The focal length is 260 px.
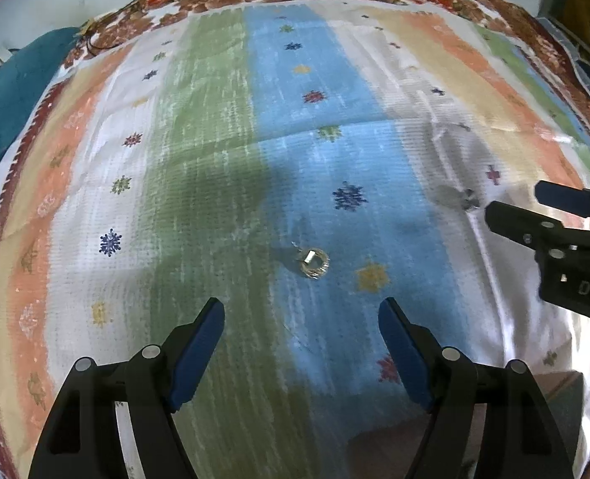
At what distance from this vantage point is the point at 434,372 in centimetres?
6.6

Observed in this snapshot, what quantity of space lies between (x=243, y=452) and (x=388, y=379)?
0.097 meters

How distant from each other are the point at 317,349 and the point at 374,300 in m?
0.046

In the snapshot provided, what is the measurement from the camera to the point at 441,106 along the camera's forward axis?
20.8 cm

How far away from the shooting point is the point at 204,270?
0.158m

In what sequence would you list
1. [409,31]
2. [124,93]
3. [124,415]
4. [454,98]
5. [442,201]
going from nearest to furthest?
[124,415]
[442,201]
[454,98]
[124,93]
[409,31]

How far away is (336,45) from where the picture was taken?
256mm

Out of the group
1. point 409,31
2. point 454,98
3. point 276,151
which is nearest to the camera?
point 276,151

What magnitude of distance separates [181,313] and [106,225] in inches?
4.14

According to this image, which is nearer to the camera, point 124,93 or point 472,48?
point 124,93

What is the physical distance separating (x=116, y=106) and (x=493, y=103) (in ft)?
1.559

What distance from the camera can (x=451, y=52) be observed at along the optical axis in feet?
0.899

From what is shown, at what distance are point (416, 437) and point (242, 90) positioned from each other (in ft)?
1.057

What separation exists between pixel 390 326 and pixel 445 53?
1.355ft

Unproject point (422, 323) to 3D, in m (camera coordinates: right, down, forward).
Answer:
(0.079, 0.053, 0.141)

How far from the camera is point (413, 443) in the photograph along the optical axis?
110 mm

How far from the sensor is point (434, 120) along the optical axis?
199 millimetres

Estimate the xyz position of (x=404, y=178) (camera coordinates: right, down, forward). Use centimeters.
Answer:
(8.2, -4.6, 17.8)

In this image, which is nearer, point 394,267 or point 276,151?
point 394,267

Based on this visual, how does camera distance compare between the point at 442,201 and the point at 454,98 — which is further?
the point at 454,98

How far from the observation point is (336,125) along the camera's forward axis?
0.199 m

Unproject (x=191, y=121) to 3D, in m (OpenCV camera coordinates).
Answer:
(-0.098, -0.111, 0.211)

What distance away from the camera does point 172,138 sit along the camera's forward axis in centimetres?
20.5
